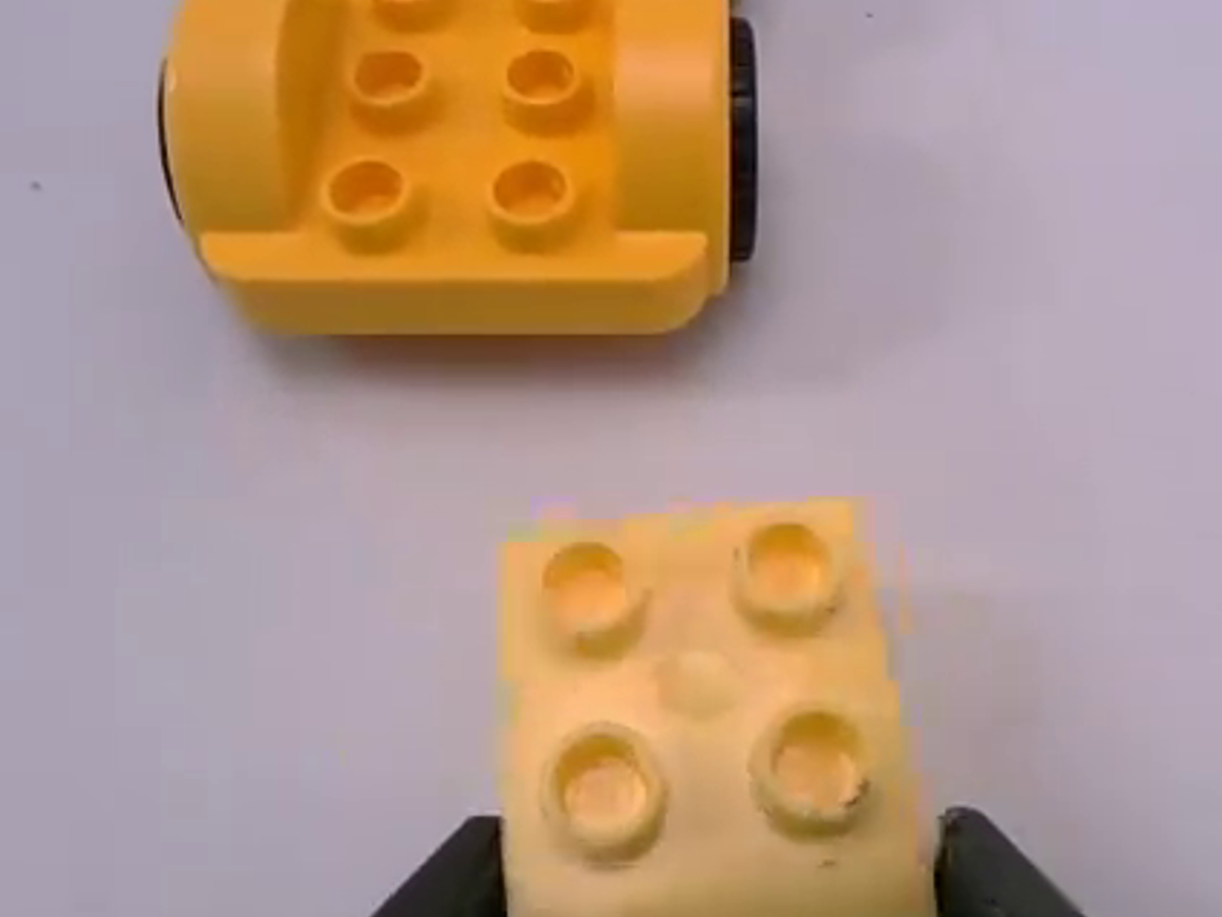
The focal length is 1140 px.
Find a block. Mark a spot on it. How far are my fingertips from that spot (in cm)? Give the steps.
Where the fingertips would meet: pixel (726, 877), depth ~ 9.5 cm
Block: pixel (719, 837), depth ~ 8.5 cm
Ahead = object depth - fingertip depth = 8.5 - 9.5 = -1.0 cm
Right of the fingertips ~ -0.1 cm
Down from the fingertips ~ -0.7 cm
Straight-line distance = sqrt(ahead**2 + right**2 + down**2) = sqrt((-1.0)**2 + (-0.1)**2 + (-0.7)**2) = 1.2 cm
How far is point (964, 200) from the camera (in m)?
0.143
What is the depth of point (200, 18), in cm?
11.1
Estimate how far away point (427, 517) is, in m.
0.121
